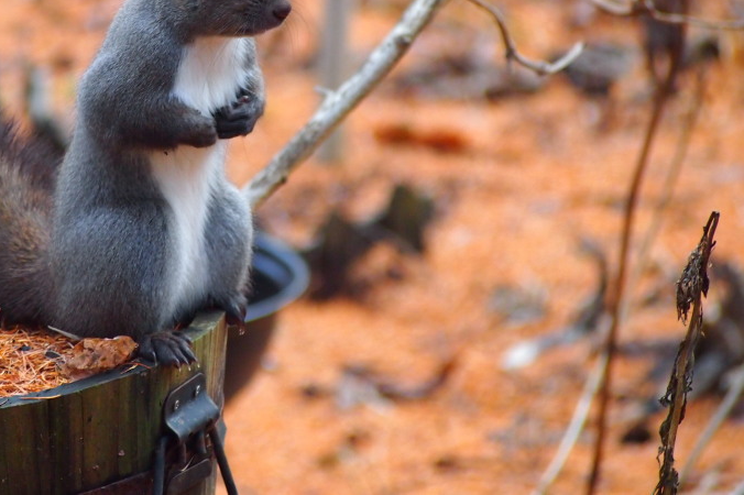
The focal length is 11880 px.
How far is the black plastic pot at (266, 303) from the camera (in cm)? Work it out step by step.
Opposite edges: (274, 237), (230, 404)
Real span ≈ 8.1 cm
Span in pixels = sqrt((274 - 230)^2 + (404 - 237)^2) = 173 px
Depth = focal length * real span / span in pixels = 11880 * 8.1 / 173 = 556.2 cm
